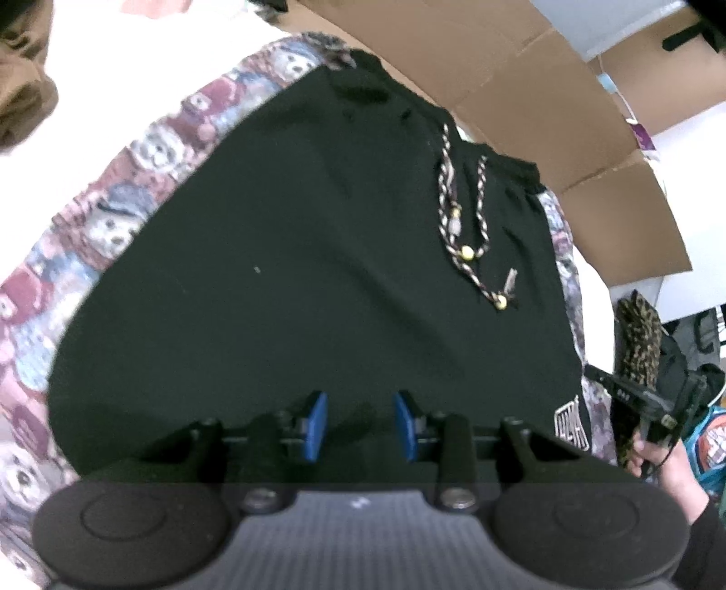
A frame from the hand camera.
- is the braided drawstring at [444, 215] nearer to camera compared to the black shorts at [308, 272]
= no
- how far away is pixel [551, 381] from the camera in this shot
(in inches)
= 12.4
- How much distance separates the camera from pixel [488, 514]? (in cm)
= 5.1
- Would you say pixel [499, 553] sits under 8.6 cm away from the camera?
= yes
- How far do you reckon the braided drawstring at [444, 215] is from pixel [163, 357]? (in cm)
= 23.3
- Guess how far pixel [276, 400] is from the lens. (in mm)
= 158
